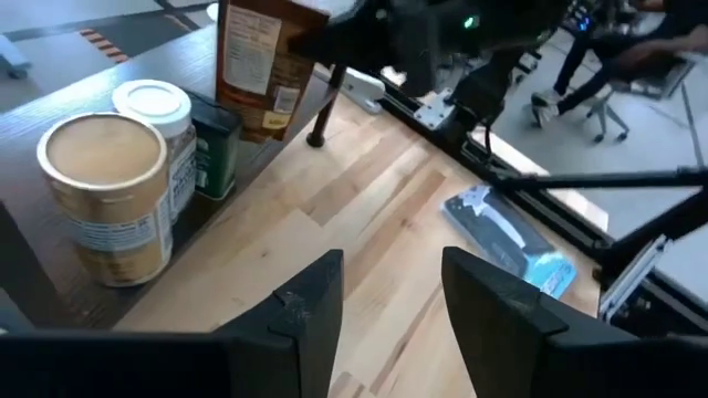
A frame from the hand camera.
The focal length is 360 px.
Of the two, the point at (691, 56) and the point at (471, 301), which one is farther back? the point at (691, 56)
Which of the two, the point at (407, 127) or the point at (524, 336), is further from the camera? the point at (407, 127)
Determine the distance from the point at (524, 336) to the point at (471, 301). 0.8 inches
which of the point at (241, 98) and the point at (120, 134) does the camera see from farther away the point at (241, 98)
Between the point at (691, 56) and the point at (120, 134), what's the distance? 137.4 inches
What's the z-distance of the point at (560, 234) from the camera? 25.9 inches
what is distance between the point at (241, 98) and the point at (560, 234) 24.0 inches
